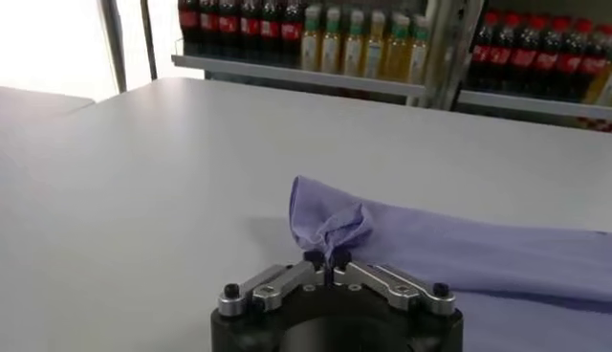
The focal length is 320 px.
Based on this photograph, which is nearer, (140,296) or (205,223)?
(140,296)

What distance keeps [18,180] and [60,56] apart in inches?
80.64

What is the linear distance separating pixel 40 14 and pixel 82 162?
2048 mm

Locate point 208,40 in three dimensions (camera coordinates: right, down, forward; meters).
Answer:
(-0.332, -0.480, 1.073)

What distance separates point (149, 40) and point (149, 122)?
32.48 inches

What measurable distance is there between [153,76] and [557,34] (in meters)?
1.244

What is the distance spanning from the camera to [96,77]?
1831mm

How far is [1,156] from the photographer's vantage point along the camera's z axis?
298 mm

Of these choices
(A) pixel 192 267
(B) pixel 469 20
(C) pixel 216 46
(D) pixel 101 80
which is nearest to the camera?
(A) pixel 192 267

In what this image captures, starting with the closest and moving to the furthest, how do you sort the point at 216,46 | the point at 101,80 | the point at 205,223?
the point at 205,223 → the point at 216,46 → the point at 101,80

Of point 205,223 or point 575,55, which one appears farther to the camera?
point 575,55

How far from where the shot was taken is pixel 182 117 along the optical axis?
0.398 m

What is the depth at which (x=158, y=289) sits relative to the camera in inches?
7.49

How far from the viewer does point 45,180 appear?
10.77 inches

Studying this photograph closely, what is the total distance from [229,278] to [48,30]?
7.355ft

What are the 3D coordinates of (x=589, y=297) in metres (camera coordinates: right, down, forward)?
(0.181, 0.074, 0.200)

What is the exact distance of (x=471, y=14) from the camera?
0.858 meters

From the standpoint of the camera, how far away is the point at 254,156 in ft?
1.086

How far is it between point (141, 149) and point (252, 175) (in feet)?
0.412

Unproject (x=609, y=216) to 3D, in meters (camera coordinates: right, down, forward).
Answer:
(0.282, 0.033, 0.290)

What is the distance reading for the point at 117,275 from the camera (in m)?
0.195

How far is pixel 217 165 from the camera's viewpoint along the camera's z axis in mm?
312

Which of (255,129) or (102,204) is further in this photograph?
(255,129)
